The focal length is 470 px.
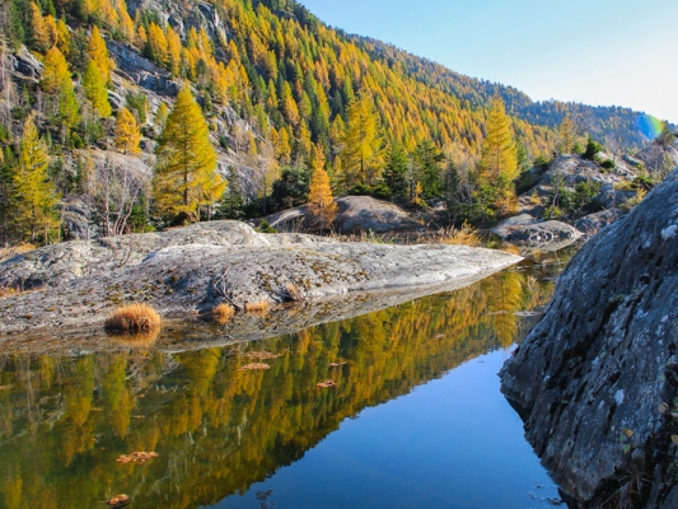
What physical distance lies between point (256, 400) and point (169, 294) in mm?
7612

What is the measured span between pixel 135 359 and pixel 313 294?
21.6ft

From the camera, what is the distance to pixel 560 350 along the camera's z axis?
4.83 m

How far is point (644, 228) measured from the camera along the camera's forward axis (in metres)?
4.40

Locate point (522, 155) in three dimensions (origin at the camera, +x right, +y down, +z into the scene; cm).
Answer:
(2925, -1574, 7461)

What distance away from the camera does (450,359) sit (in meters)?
7.69

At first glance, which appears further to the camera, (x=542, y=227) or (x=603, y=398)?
(x=542, y=227)

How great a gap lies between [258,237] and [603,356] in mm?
19271

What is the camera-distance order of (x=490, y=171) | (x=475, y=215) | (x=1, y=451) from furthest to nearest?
1. (x=490, y=171)
2. (x=475, y=215)
3. (x=1, y=451)

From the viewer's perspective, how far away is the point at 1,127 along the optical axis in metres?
69.3

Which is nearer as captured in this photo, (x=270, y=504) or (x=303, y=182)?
(x=270, y=504)

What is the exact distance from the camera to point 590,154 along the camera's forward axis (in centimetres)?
5024

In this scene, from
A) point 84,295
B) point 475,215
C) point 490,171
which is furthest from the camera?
point 490,171

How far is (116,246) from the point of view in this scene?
17965mm

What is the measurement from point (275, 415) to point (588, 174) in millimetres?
49448

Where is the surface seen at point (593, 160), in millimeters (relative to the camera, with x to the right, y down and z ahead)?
(27051, -9941, 49557)

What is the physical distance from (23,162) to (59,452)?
39.8m

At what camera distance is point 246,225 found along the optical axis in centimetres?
2254

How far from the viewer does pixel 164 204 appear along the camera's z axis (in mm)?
36683

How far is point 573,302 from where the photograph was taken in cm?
508

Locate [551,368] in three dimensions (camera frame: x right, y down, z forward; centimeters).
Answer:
(222, 119, 487)

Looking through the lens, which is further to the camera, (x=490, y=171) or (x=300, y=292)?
(x=490, y=171)

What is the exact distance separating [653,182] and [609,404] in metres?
41.0
